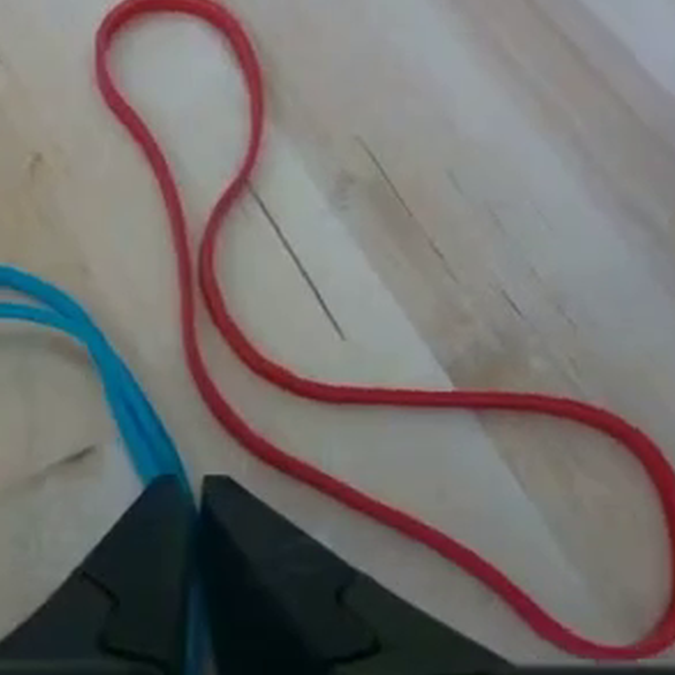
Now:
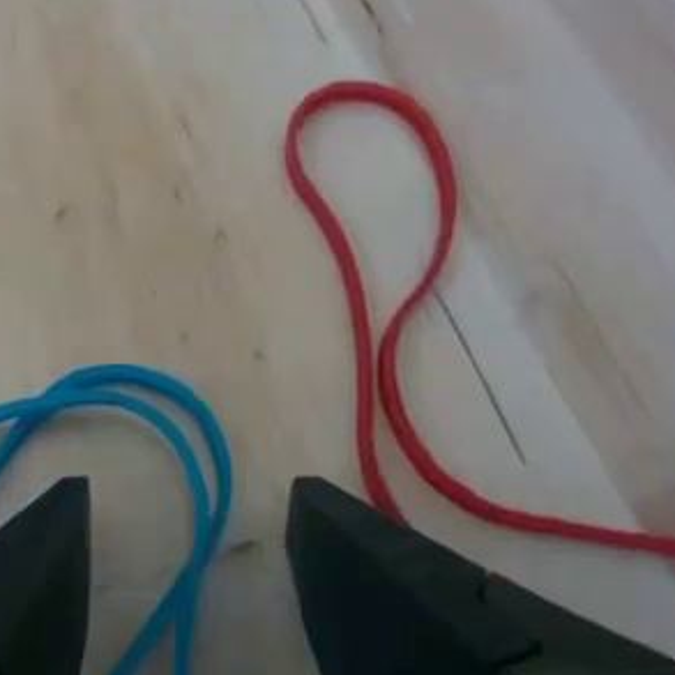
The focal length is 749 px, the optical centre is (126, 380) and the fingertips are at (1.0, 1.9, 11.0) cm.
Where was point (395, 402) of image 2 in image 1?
[216, 300]
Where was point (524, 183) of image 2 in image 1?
[335, 70]
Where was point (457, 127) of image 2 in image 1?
[264, 27]
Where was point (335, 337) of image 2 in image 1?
[155, 244]
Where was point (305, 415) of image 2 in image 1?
[132, 321]
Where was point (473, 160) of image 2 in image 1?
[282, 58]
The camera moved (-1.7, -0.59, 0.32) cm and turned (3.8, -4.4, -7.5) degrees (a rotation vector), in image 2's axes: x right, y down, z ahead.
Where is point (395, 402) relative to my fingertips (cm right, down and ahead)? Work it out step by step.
Same point in image 1: (216, 300)
Lens distortion: small
Corrected for the turn = (216, 300) rotated by (-3.8, 4.4, 7.5) degrees = (281, 365)
Parallax in x = 281 - 395 = -114 px
Pixels from centre = 281 - 126 = 155 px
Depth = (focal length · move right - pixels from centre · move ahead) / parallax = (749 · (-1.7) - 155 · 0.32) / (-114) = (-1273.3 - 49.6) / (-114) = -1322.9 / (-114) = 11.6 cm
Right of the camera = (x - centre x) · depth / focal length = (395 - 126) · 11.6 / 749 = 4.2 cm
Down from the camera = (y - centre y) · depth / focal length = (402 - 380) · 11.6 / 749 = 0.3 cm
From the fingertips = (right, down, depth) - fingertips = (4.2, 0.3, 11.6) - (1.0, 1.9, 11.0) = (3.2, -1.6, 0.6) cm
Between the fingers? maybe
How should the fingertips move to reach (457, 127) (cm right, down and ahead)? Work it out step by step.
Same point in image 1: (264, 27)
Lens distortion: small
Corrected for the turn = (264, 27) rotated by (-3.8, 4.4, 7.5) degrees = (361, 104)
Parallax in x = 361 - 457 = -96 px
Pixels from centre = 361 - 126 = 235 px
Depth = (focal length · move right - pixels from centre · move ahead) / parallax = (749 · (-1.7) - 235 · 0.32) / (-96) = (-1273.3 - 75.2) / (-96) = -1348.5 / (-96) = 14.0 cm
Right of the camera = (x - centre x) · depth / focal length = (457 - 126) · 14.0 / 749 = 6.2 cm
Down from the camera = (y - centre y) · depth / focal length = (127 - 380) · 14.0 / 749 = -4.7 cm
From the fingertips = (right, down, depth) - fingertips = (6.2, -4.7, 14.0) - (1.0, 1.9, 11.0) = (5.2, -6.6, 3.0) cm
Between the fingers? no
